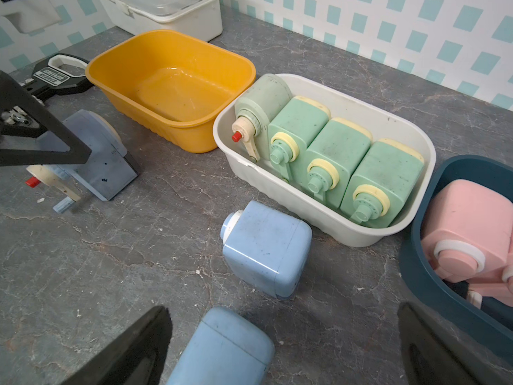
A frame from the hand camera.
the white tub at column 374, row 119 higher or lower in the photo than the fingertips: Higher
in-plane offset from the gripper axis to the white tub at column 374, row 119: Right by 0.121 meters, up by 0.032 meters
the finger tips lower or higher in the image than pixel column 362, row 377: Higher
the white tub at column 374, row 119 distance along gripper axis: 0.252 meters
